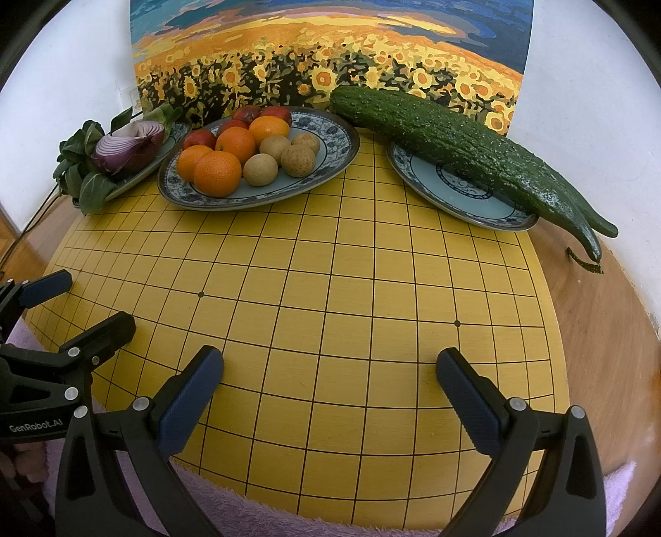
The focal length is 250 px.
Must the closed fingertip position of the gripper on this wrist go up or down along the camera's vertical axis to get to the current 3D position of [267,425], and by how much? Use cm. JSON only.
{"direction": "down", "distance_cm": 2.9}

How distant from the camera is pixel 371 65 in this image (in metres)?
0.192

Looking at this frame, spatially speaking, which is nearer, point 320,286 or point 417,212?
point 320,286

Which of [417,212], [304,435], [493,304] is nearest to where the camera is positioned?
[304,435]

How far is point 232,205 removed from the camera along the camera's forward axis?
0.145 metres

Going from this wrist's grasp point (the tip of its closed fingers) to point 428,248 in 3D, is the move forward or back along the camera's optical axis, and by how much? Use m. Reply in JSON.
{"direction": "forward", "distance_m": 0.023}

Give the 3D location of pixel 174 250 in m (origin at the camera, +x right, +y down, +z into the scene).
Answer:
(-0.107, -0.018, 0.148)

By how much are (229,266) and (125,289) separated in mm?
82

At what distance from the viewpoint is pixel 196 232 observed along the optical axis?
157 millimetres

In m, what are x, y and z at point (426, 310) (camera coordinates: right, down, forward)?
(0.051, 0.018, 0.129)

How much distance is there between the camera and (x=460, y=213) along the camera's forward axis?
15.6 cm

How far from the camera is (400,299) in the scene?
13.2 centimetres

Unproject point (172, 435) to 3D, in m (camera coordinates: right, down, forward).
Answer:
(-0.049, 0.049, 0.055)

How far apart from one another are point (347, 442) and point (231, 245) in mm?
128

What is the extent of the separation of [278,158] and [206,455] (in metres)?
0.190

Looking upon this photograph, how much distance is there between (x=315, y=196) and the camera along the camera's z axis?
17.6 cm

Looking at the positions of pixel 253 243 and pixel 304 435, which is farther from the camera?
pixel 253 243

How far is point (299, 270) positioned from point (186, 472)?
124 millimetres

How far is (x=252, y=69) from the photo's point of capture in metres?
0.205

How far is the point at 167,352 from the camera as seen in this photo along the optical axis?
0.111m

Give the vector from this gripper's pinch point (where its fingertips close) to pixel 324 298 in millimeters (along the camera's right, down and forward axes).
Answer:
(-5, -25, 2)

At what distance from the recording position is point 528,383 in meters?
0.103

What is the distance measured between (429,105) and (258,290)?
206 millimetres

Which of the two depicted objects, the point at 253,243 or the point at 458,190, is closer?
the point at 253,243

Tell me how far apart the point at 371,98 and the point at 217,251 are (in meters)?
0.170

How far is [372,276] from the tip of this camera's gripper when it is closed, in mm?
44

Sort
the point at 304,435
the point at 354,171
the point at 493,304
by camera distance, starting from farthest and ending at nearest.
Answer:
1. the point at 354,171
2. the point at 493,304
3. the point at 304,435
